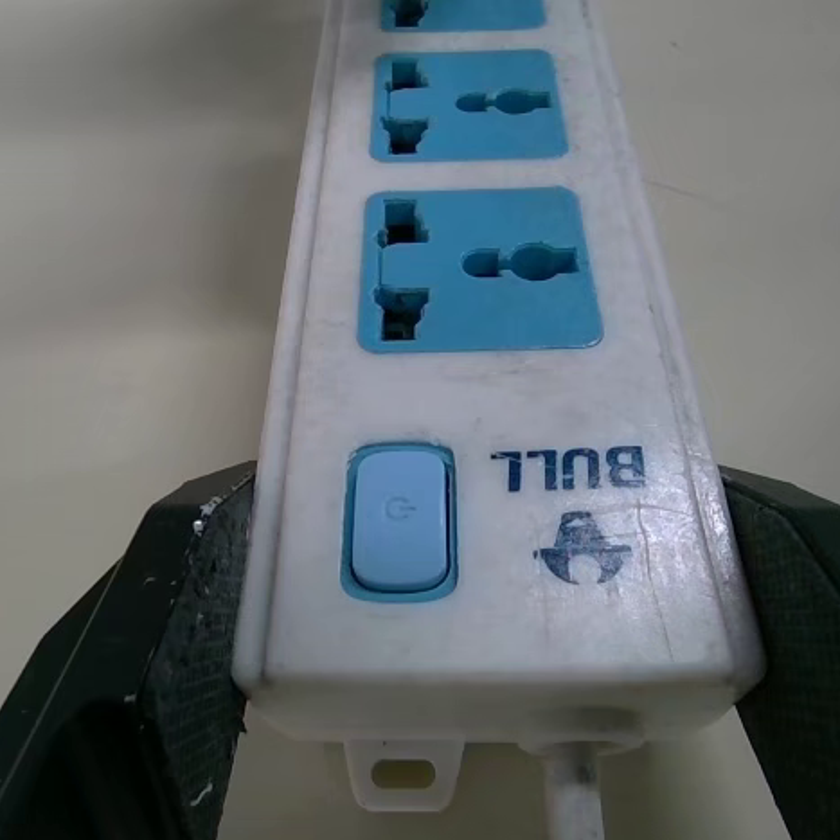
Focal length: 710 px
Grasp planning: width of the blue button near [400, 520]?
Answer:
1.1 cm.
